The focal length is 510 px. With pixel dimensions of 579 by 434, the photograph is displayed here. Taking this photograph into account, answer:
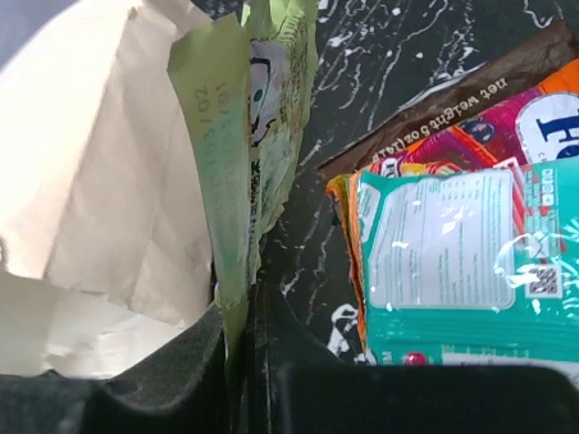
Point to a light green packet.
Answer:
[251,115]

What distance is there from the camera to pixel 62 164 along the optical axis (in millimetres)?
319

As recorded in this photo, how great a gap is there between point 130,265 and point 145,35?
0.628 feet

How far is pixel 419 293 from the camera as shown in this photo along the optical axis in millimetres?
206

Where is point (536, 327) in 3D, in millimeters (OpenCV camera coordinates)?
(89, 40, 181)

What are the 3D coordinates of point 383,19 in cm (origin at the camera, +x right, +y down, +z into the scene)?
(7.7, -16.1, 42.0)

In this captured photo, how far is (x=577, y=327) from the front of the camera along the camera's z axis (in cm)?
17.4

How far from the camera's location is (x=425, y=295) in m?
0.205

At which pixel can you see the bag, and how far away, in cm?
[59, 206], 30.5 cm

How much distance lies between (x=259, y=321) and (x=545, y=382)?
76 millimetres

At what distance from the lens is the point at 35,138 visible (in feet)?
1.089

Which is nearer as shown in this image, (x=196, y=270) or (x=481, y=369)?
(x=481, y=369)

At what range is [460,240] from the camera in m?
0.201

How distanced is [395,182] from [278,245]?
0.709 ft

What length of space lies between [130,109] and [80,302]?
224mm

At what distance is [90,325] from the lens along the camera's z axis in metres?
0.490

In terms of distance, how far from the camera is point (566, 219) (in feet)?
0.601

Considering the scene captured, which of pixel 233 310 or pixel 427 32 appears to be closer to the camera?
pixel 233 310

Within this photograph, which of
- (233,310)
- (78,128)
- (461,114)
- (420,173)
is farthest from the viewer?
(78,128)
